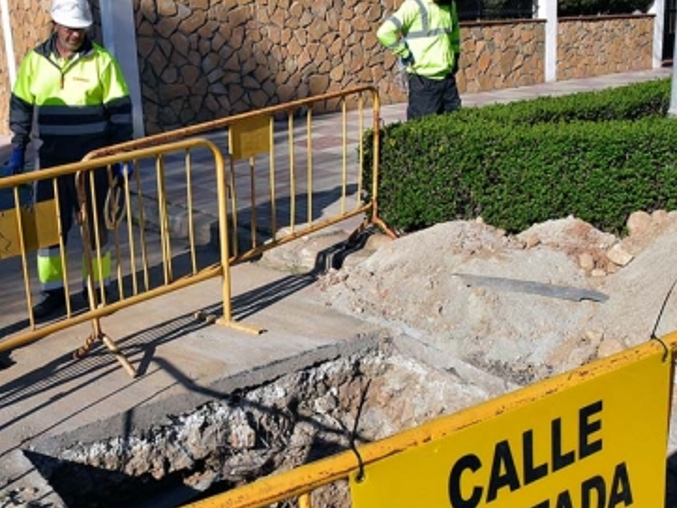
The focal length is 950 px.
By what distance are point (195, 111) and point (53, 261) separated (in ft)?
25.2

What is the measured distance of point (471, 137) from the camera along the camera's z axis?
6737 millimetres

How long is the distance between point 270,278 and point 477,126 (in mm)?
1837

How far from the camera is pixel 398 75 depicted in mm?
15278

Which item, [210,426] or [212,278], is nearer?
[210,426]

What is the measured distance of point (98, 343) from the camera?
17.5 ft

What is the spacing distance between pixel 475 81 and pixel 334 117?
12.2ft

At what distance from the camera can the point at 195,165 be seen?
10.1m

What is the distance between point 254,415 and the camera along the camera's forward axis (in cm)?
489

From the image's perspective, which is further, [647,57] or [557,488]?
[647,57]

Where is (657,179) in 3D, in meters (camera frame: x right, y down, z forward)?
(2.14, -0.50, 6.50)

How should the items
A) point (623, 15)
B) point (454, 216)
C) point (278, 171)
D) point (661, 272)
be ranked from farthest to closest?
point (623, 15), point (278, 171), point (454, 216), point (661, 272)

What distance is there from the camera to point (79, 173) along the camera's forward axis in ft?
16.5

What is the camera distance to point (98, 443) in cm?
428

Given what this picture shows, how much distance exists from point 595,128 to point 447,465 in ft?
16.7

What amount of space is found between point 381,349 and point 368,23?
10065 millimetres

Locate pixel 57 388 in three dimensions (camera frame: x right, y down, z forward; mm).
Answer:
(-1407, 675, 4709)

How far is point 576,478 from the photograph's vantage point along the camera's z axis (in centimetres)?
222

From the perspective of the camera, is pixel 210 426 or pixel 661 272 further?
pixel 661 272

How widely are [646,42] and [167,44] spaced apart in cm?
1101

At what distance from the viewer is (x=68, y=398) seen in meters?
4.59

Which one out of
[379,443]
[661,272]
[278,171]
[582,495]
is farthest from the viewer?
[278,171]

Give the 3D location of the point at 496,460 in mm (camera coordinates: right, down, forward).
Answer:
(337, 441, 2034)
